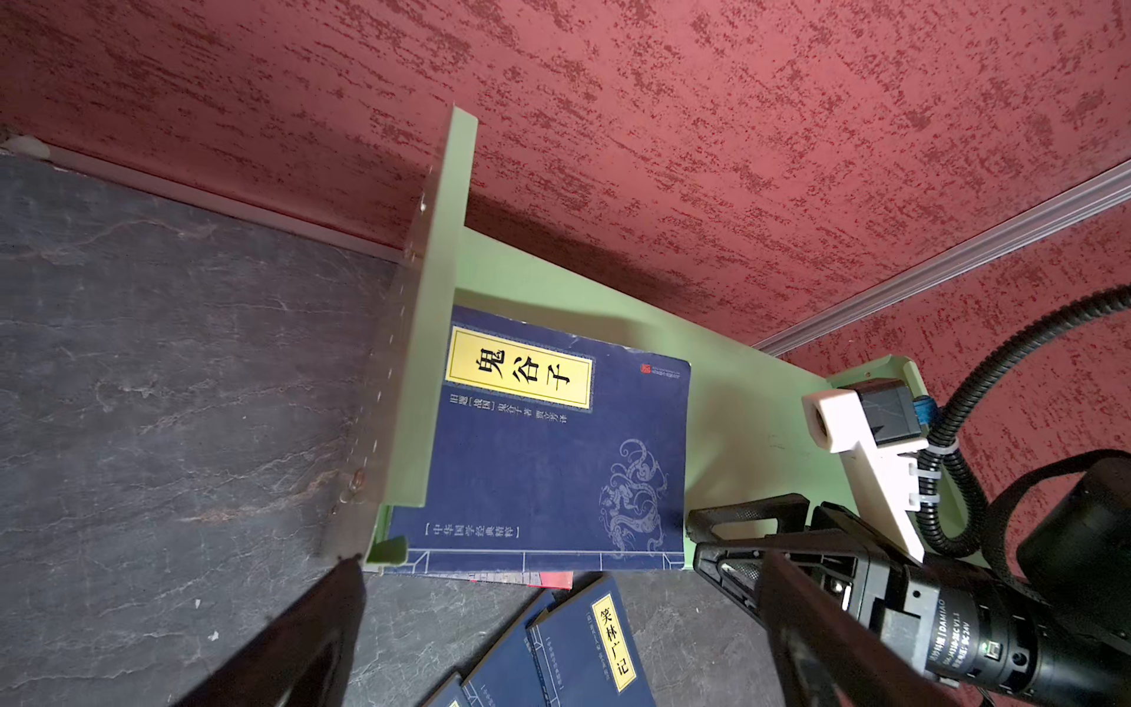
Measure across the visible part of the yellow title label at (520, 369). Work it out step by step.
True size ≈ 3.0 cm
Edges: (515, 394), (526, 344)
Size in the image = √((526 - 515)² + (394 - 344)²) = 51 px
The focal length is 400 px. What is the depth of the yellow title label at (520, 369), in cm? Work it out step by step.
Distance from the camera = focal length · true size / size in the image = 400 · 3.0 / 51 = 23.5 cm
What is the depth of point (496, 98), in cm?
39.2
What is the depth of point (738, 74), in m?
0.381
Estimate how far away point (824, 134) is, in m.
0.446
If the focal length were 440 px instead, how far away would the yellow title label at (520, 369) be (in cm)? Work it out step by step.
Distance from the camera = focal length · true size / size in the image = 440 · 3.0 / 51 = 25.9 cm
